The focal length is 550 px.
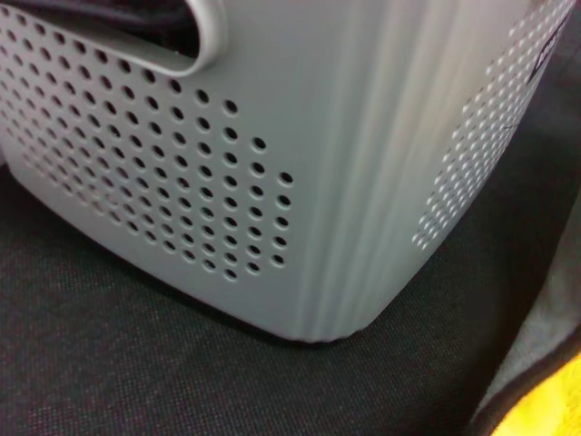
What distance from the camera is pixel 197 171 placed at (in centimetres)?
20.1

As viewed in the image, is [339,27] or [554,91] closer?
[339,27]

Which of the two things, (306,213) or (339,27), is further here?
(306,213)

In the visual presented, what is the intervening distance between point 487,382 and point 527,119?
0.791 feet

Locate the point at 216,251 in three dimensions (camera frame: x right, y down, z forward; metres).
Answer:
(-0.028, 0.012, 0.226)

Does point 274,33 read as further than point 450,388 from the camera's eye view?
No

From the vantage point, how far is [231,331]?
25.6cm

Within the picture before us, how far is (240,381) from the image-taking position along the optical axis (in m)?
0.24

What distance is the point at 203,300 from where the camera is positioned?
0.26m

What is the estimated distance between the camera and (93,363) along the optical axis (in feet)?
0.78

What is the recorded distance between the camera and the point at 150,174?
21.7cm

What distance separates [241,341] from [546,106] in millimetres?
322

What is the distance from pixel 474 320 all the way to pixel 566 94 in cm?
27.0

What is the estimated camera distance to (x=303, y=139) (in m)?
0.17

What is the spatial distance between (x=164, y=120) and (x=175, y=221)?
0.162ft

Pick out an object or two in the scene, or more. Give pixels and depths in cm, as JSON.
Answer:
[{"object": "box wall", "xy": [363, 163], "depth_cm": 17.2}]

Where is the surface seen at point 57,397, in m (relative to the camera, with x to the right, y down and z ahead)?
(-0.092, 0.072, 0.226)

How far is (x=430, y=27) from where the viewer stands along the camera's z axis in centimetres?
14.2
